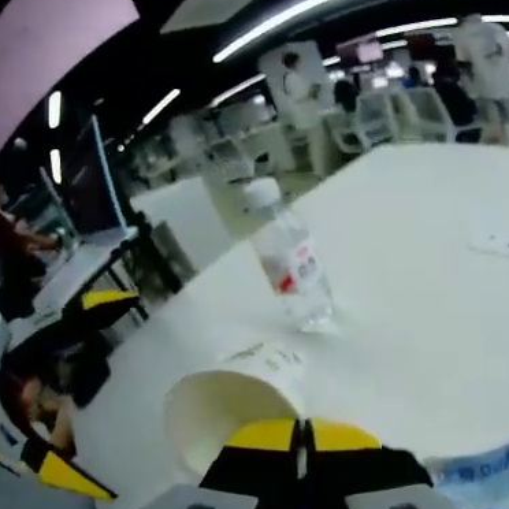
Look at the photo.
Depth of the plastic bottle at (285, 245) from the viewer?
0.270 m
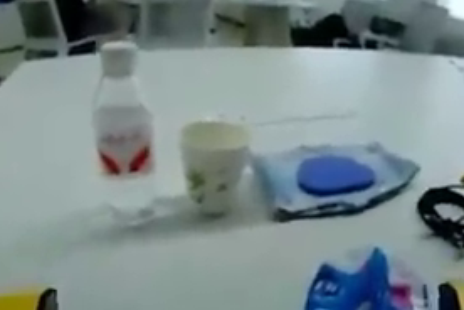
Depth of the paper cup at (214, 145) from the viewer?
0.360 m
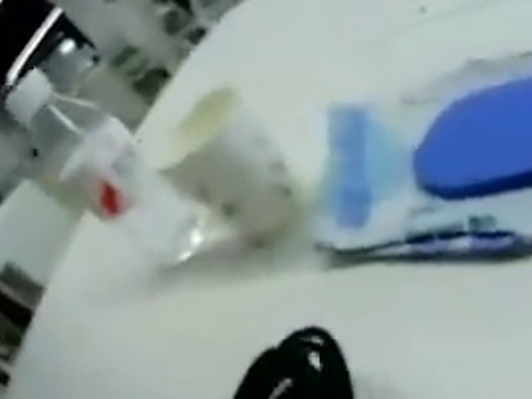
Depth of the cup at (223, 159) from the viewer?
0.213 m
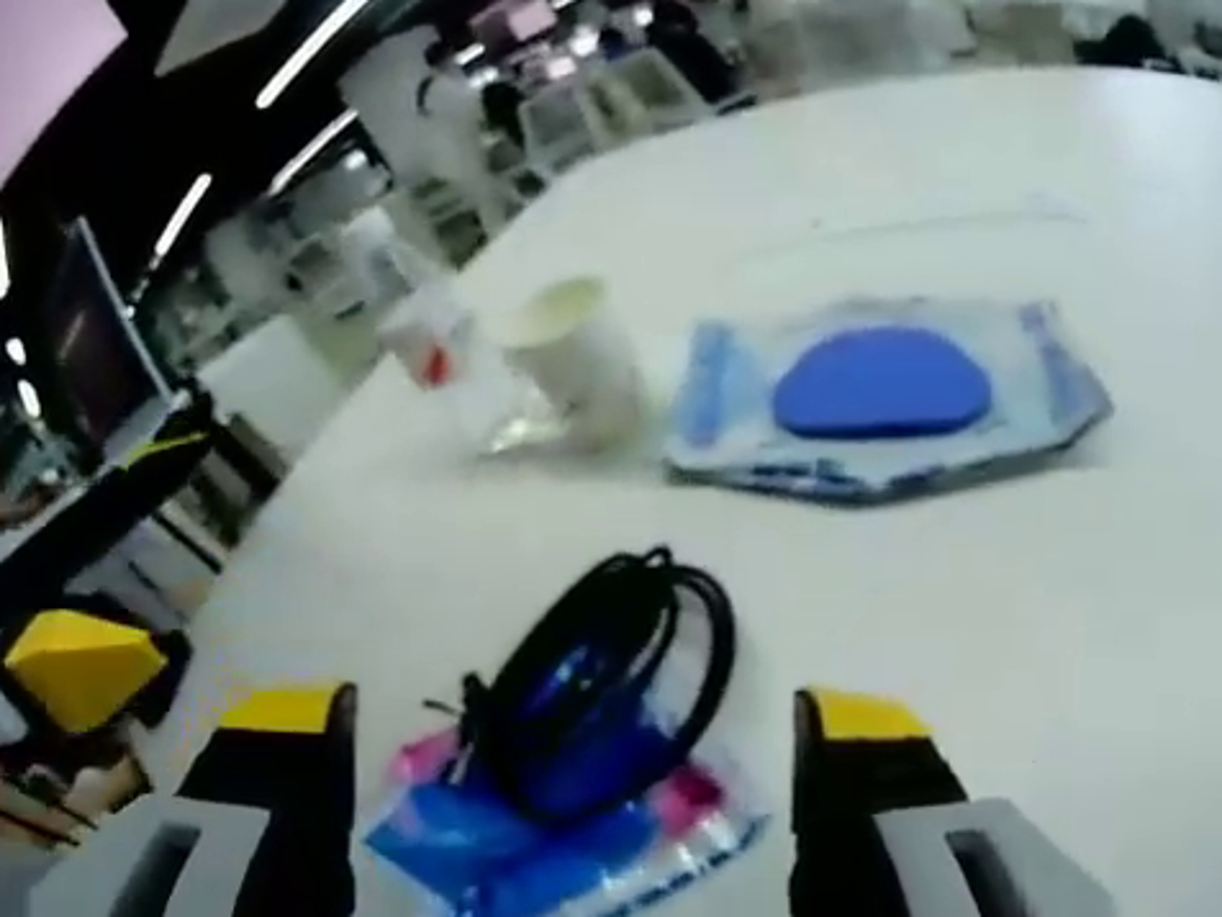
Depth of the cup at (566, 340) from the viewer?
0.261 m
